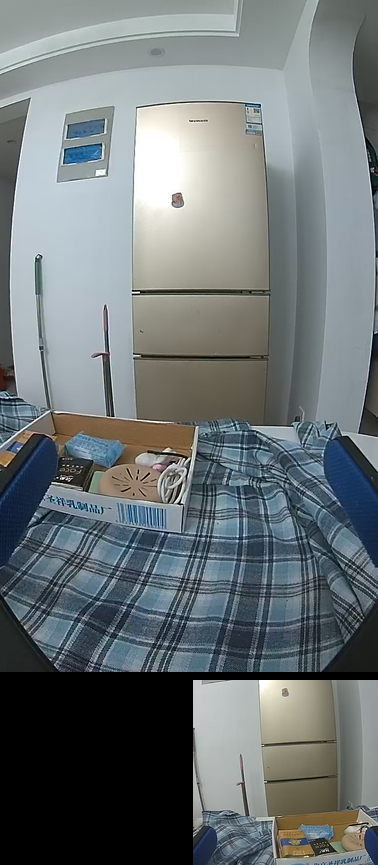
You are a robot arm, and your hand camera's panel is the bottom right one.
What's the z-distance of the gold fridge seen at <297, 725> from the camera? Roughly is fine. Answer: 4 ft or so.
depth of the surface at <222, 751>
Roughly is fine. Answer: I'd say 5 ft.
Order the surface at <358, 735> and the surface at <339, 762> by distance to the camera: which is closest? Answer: That's the surface at <358, 735>.
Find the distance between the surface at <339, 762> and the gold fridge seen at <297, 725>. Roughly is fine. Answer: I'd say 3 ft.
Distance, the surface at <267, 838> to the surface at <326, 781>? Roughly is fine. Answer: I'd say 3 ft.
